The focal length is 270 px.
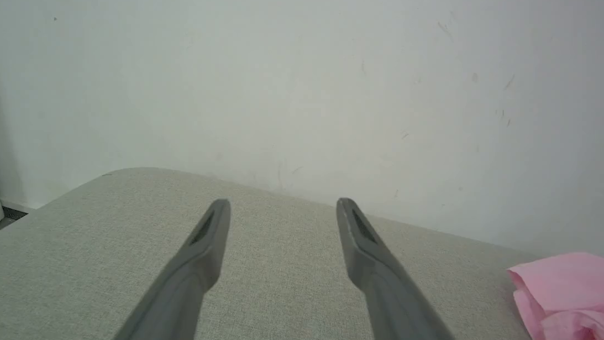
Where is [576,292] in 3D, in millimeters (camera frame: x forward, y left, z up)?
(272, -278, -124)

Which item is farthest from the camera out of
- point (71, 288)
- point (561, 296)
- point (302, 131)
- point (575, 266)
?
point (302, 131)

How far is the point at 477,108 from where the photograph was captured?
0.52 metres

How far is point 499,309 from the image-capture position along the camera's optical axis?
304 millimetres

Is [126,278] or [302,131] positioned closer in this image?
[126,278]

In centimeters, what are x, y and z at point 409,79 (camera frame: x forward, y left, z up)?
(51.5, -20.0, 16.8)

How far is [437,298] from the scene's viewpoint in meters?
0.30

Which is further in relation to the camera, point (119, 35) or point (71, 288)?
point (119, 35)

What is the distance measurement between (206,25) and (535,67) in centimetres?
60.6

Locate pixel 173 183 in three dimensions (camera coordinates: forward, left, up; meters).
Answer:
(0.441, 0.210, -0.023)

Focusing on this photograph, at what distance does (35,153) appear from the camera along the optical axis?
67.1 centimetres

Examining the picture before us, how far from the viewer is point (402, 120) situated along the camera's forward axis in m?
0.55

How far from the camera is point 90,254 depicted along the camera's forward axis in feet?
0.89

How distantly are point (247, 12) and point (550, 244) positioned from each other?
817mm

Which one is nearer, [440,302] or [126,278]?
[126,278]

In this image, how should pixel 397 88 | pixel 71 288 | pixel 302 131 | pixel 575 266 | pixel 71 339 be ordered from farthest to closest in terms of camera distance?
1. pixel 302 131
2. pixel 397 88
3. pixel 575 266
4. pixel 71 288
5. pixel 71 339

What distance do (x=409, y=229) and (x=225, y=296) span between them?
31.1 centimetres

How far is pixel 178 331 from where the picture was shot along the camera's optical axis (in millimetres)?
60

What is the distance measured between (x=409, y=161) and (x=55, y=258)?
578 millimetres

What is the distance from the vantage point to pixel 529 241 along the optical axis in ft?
2.05

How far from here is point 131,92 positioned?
0.58m

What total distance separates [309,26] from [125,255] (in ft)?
1.50

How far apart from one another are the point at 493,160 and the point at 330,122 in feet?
1.11
